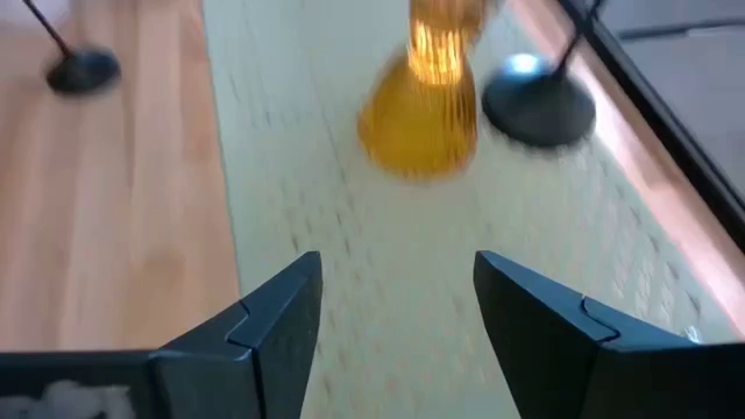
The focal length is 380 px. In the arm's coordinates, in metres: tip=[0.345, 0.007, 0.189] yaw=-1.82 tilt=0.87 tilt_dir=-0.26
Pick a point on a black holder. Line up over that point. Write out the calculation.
Black holder: at (537, 104)
Going straight down, the gripper lands at: (393, 324)
Error right in the image: about 0.083 m
Error up in the image: about 0.120 m
Image right, in the arm's axes = (cos(yaw), sin(yaw)) = (cos(-1.82), sin(-1.82)) = (-0.247, -0.969)
Image up, in the arm's axes = (-sin(yaw), cos(yaw)) = (0.969, -0.247)
Move = error right * image right + error up * image up = 0.083 * (-0.247, -0.969) + 0.120 * (0.969, -0.247) = (0.096, -0.110) m
Goal = tip + move = (0.345, 0.007) + (0.096, -0.110) = (0.441, -0.103) m
Distance to move = sqrt(0.096^2 + (-0.110)^2) = 0.146 m
Already lined up (within 0.02 m)? 0.146 >= 0.02, so no
